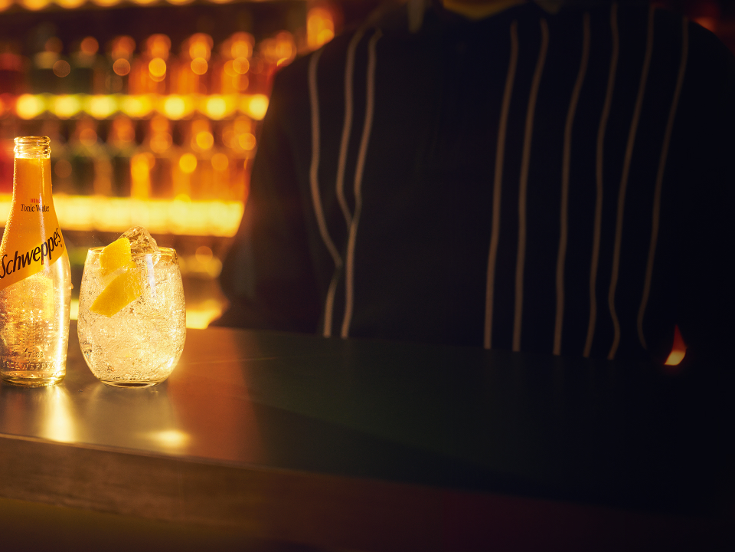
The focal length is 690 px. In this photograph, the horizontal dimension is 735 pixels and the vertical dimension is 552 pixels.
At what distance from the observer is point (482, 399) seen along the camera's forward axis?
584 millimetres

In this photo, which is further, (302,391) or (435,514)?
(302,391)

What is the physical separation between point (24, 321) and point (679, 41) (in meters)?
1.00

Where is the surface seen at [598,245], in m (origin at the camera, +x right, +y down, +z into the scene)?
(0.35, -0.05, 1.07)

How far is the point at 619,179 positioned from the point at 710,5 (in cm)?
178

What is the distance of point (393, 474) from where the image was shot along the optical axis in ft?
1.36

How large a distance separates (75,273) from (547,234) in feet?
7.70

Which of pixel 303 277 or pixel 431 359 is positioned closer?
pixel 431 359

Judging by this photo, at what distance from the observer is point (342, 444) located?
1.52 feet

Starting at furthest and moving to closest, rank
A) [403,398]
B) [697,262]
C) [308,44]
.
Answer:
[308,44] → [697,262] → [403,398]

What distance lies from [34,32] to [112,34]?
0.40 meters

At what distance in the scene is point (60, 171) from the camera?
303 centimetres

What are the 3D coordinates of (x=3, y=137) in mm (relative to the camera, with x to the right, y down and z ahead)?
(-1719, -653, 3172)

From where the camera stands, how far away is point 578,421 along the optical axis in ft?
1.74

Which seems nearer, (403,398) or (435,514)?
(435,514)

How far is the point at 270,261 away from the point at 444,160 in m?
0.34

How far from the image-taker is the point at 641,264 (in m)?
1.07

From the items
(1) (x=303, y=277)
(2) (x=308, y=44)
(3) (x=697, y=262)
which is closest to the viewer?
(3) (x=697, y=262)

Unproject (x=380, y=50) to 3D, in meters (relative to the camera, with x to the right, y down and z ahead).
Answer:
(0.02, -0.39, 1.20)

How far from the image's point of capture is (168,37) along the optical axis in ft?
10.1

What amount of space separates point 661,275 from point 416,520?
80 cm

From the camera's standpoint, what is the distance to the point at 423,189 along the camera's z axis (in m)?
1.12

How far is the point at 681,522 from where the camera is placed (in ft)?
1.24
